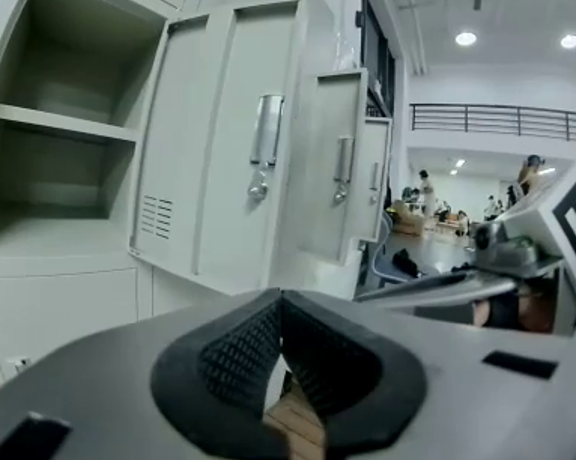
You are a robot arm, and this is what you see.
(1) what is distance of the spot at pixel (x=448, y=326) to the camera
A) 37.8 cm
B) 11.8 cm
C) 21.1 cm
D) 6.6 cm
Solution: D
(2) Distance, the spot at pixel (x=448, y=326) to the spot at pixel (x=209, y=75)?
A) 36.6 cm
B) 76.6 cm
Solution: A
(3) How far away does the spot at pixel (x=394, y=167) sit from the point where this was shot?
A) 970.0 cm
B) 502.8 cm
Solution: B
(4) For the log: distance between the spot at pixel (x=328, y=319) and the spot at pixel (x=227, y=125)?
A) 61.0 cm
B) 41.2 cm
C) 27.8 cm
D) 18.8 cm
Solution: C
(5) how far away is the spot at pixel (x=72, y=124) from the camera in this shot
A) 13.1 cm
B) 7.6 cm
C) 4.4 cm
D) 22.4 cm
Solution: D
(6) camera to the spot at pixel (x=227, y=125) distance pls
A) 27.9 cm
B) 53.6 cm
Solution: A
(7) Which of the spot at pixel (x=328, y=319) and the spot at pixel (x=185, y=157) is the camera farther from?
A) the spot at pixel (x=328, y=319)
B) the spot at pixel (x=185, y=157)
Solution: B
